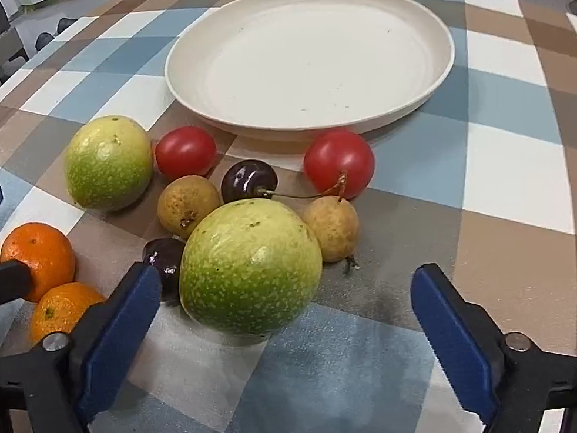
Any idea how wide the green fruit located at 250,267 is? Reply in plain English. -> I'd put it at 0.051 meters.
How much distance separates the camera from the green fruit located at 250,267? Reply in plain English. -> It's about 0.116 meters away.
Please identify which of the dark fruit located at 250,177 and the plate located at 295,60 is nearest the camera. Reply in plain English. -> Closer: the dark fruit
